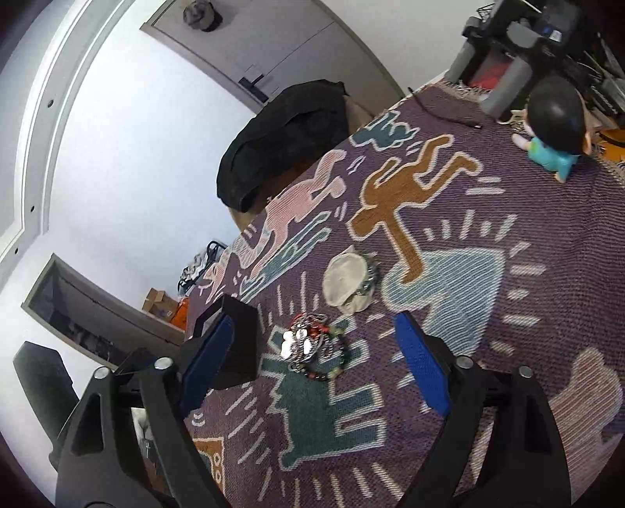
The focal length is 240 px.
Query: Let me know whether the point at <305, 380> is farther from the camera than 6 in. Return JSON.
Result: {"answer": true}
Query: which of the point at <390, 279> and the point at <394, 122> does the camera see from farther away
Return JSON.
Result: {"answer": "point at <394, 122>"}
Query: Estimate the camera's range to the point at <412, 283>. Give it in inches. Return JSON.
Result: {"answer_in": 8}
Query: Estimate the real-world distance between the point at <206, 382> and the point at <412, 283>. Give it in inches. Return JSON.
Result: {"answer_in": 7}
